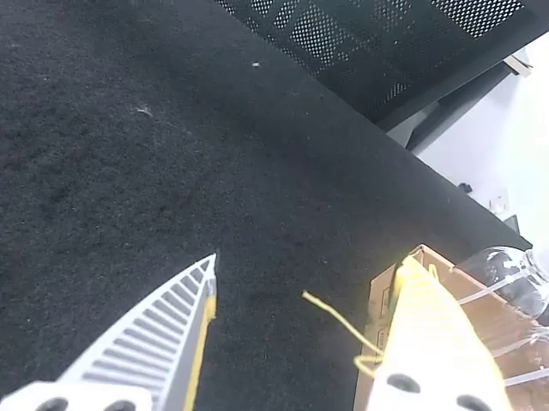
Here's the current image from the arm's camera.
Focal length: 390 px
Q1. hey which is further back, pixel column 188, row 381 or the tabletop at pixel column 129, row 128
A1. tabletop at pixel column 129, row 128

